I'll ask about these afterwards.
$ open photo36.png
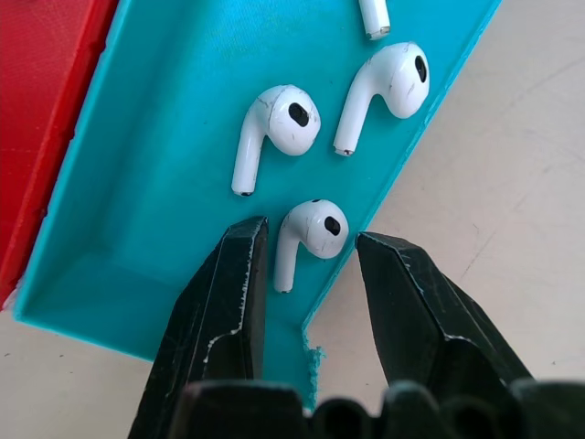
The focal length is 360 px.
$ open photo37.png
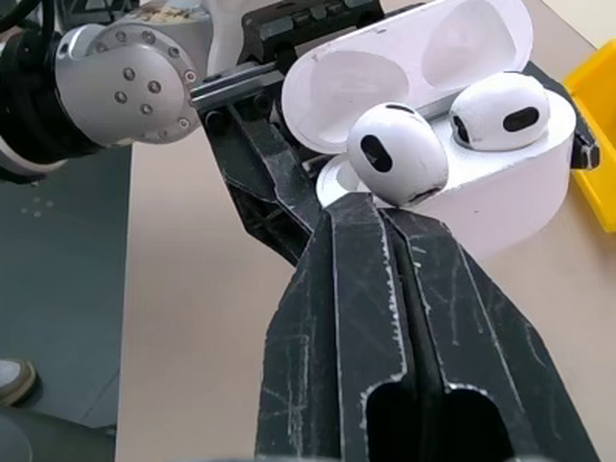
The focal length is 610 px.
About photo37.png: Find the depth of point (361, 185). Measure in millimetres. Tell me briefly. Measured from the camera, point (361, 185) is 117 millimeters away.
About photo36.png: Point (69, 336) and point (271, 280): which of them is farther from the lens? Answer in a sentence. Of point (69, 336) and point (271, 280), the more distant from the viewpoint is point (271, 280).
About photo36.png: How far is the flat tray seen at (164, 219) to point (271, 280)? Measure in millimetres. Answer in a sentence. The flat tray seen at (164, 219) and point (271, 280) sit about 36 millimeters from each other.
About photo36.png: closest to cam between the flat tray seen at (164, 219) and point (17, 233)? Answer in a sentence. Looking at the flat tray seen at (164, 219) and point (17, 233), the camera sits closer to point (17, 233).
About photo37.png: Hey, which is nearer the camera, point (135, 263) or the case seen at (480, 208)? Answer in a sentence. Checking point (135, 263) against the case seen at (480, 208), the one with less depth is the case seen at (480, 208).
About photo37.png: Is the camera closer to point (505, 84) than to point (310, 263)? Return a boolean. false
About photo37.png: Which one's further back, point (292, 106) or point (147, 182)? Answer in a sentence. Between point (292, 106) and point (147, 182), the more distant from the lens is point (147, 182).
